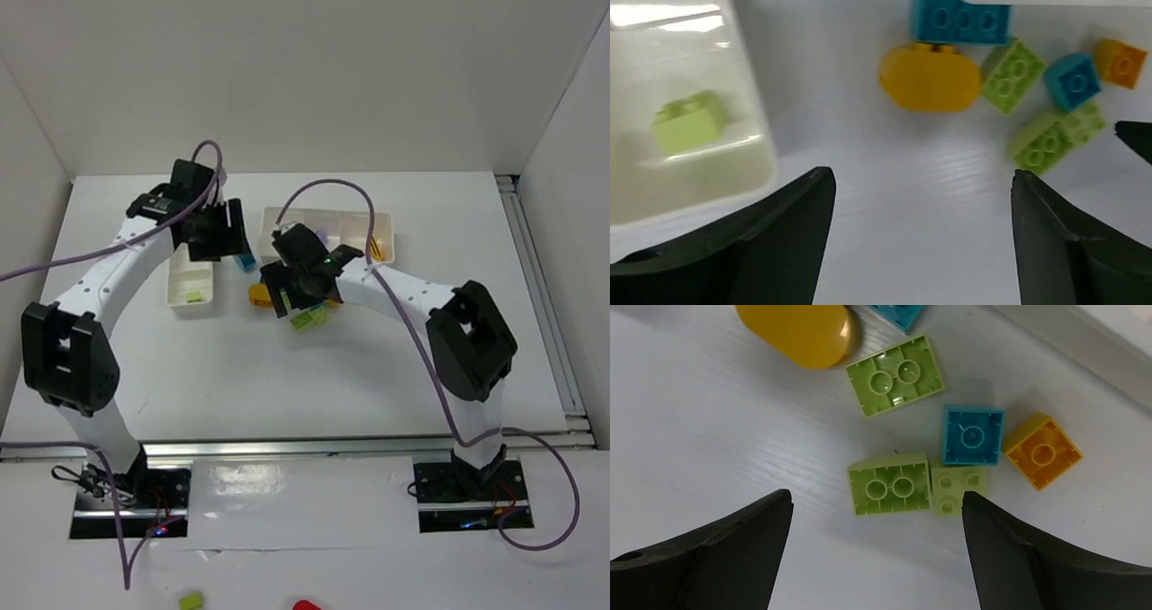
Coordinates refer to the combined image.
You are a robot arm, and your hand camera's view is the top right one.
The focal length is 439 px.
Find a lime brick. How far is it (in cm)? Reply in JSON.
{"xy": [689, 124], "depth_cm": 24.1}
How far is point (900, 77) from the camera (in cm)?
27.1
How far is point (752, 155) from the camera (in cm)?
27.6
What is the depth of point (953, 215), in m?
0.350
